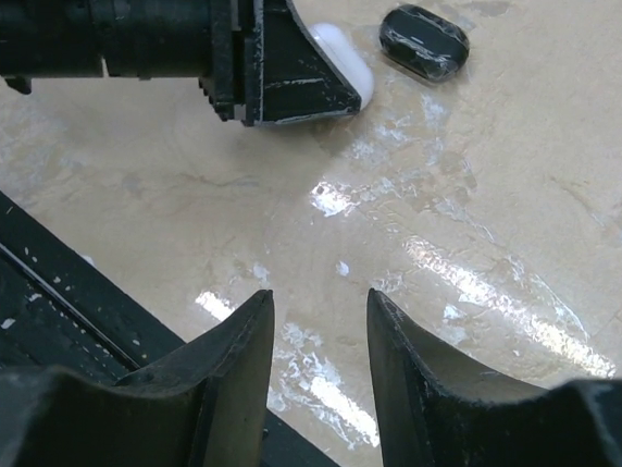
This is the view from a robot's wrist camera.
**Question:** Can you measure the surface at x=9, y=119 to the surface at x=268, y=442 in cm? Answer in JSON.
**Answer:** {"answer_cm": 35.3}

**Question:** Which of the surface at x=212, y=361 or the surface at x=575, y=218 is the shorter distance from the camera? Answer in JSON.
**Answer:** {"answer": "surface at x=212, y=361"}

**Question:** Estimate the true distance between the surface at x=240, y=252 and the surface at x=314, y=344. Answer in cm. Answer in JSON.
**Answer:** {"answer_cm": 8.6}

